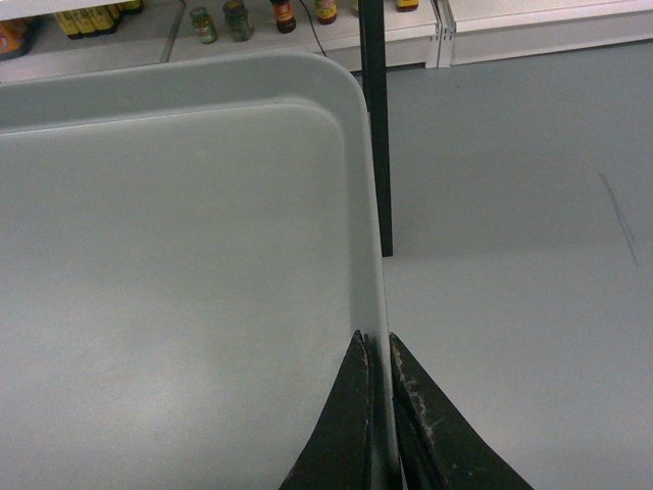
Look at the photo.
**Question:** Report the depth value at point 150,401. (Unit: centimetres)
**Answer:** 11 cm

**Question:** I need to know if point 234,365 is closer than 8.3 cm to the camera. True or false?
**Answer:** False

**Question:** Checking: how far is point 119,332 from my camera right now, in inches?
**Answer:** 5 in

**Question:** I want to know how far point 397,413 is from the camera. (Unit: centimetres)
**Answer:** 8 cm

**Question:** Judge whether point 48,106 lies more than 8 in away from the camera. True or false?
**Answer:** False

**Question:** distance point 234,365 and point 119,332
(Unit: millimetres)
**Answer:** 37 mm

